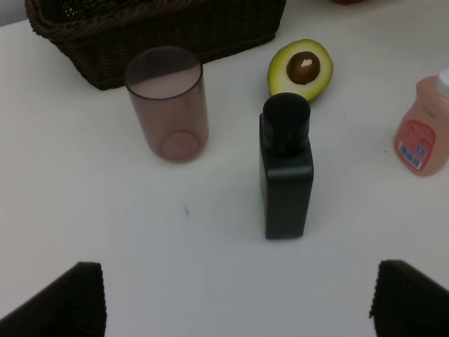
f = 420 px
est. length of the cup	4.4 inches.
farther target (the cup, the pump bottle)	The cup.
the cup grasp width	2.5 inches.
